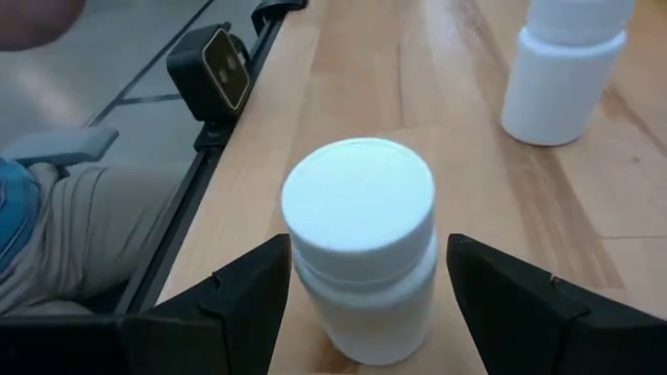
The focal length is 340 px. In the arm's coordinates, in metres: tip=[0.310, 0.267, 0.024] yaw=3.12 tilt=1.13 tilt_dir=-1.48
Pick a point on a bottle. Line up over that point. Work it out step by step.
Bottle: at (570, 43)
Going straight down, the gripper lands at: (367, 247)
Error right in the picture ~ 0.089 m
Error up in the picture ~ 0.075 m
Picture right, in the arm's axes = (cos(yaw), sin(yaw)) = (cos(3.12), sin(3.12)) = (-1.000, 0.022)
Picture up, in the arm's axes = (-sin(yaw), cos(yaw)) = (-0.022, -1.000)
Move = error right * picture right + error up * picture up = 0.089 * (-1.000, 0.022) + 0.075 * (-0.022, -1.000) = (-0.091, -0.073) m
New position = tip + move = (0.310, 0.267) + (-0.091, -0.073) = (0.219, 0.194) m
Distance to move = sqrt((-0.091)**2 + (-0.073)**2) = 0.117 m
Lined up already (within 0.02 m)? 0.117 >= 0.02, so no
